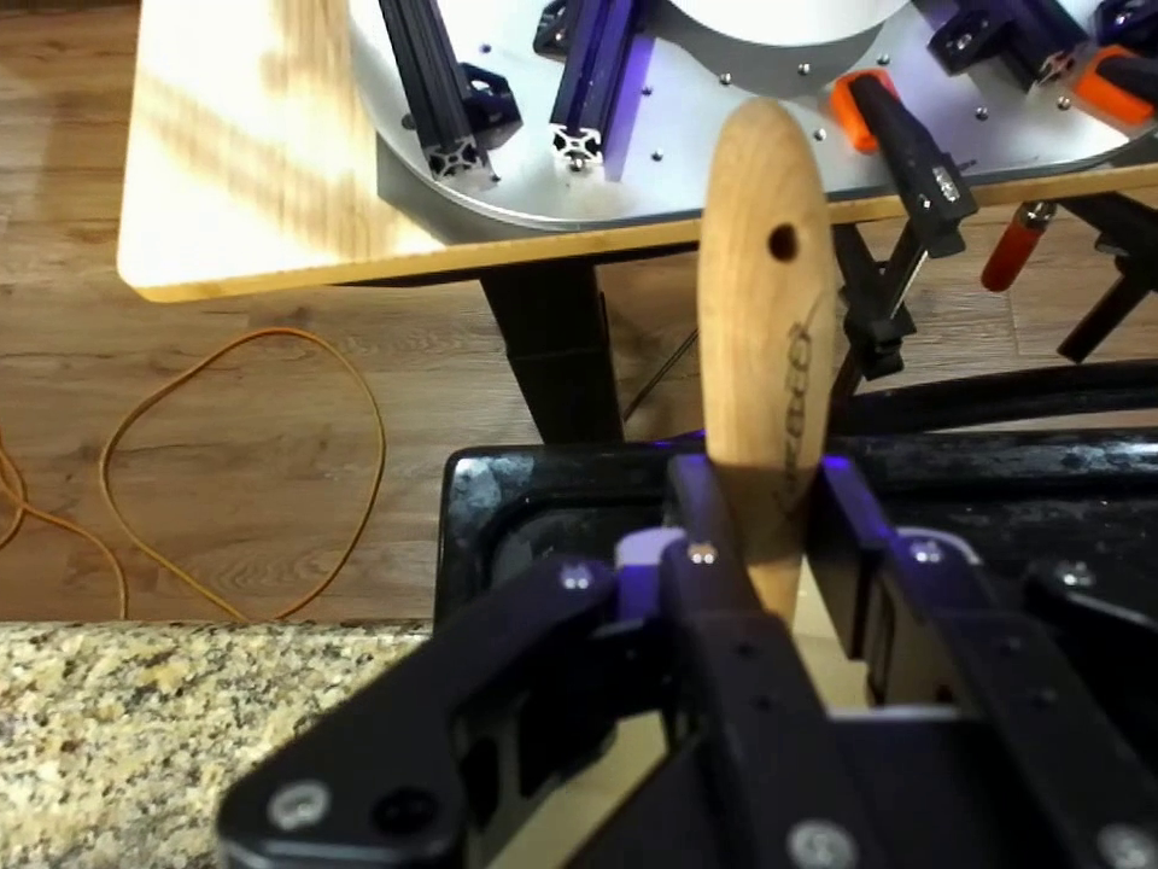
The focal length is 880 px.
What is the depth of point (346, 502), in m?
1.347
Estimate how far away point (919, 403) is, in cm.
43.7
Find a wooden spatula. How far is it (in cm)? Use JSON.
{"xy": [767, 279], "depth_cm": 15.1}
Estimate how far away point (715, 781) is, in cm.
8.1
